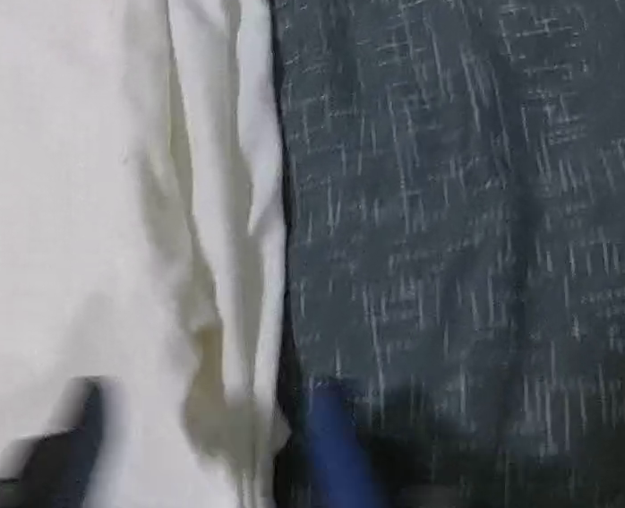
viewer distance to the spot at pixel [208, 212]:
17.3 cm.
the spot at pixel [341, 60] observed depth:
18.6 cm.
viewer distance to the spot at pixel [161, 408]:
14.7 cm.
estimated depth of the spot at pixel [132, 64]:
20.7 cm.
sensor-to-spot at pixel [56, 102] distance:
21.4 cm.
